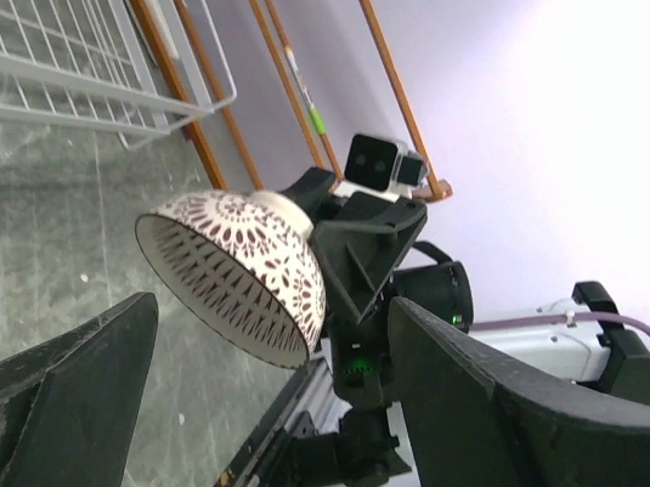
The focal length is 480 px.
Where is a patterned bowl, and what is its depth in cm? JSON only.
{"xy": [232, 254], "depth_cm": 19.8}
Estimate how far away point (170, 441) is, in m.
0.417
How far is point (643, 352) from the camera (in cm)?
38.4
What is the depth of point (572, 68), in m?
0.723
